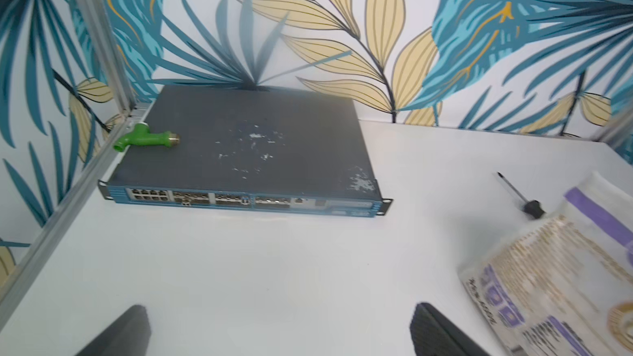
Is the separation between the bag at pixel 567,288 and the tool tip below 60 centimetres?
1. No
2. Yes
2.
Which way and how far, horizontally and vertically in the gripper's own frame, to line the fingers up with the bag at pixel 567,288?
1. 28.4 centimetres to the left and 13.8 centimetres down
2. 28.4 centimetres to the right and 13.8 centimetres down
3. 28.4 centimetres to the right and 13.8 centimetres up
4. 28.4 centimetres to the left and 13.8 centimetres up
2.
